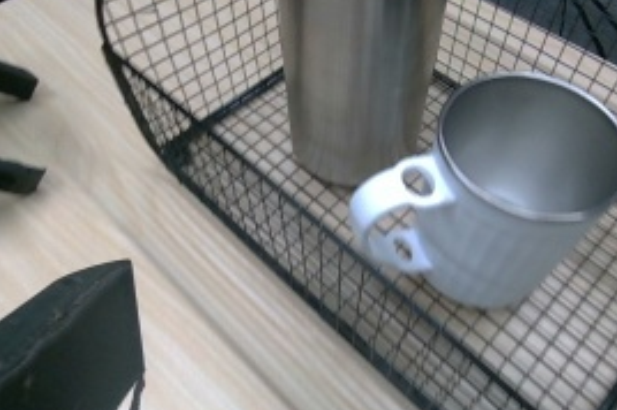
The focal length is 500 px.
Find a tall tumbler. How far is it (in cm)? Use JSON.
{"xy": [360, 10], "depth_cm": 22.4}
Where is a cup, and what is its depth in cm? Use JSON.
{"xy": [523, 173], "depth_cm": 27.9}
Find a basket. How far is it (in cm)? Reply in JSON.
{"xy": [498, 351], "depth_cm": 28.5}
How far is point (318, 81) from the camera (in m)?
0.264
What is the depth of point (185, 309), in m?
0.301
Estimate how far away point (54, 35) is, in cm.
43.0
